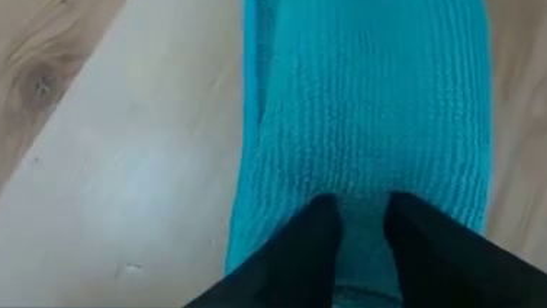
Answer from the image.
Does the robot need to move its hand up or down, as its camera sees things, to point at the teal towel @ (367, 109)? Up
